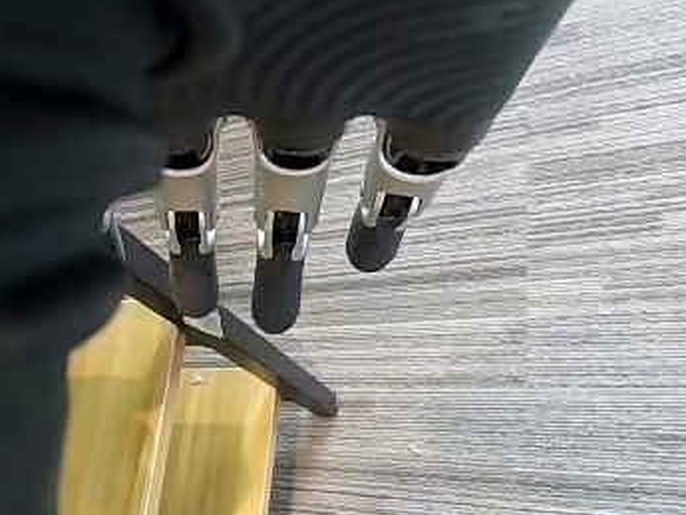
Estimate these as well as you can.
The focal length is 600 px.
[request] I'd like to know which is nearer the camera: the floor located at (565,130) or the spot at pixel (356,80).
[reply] The spot at pixel (356,80) is nearer.
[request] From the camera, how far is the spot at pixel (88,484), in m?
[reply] Close to 0.351 meters.
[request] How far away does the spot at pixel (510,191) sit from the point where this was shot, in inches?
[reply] It's roughly 26.2 inches from the lens.
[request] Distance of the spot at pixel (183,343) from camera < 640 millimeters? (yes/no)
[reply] yes
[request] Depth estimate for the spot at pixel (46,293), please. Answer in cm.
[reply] Looks like 4.9 centimeters.
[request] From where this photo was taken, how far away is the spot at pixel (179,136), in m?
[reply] Roughly 0.086 meters from the viewpoint.
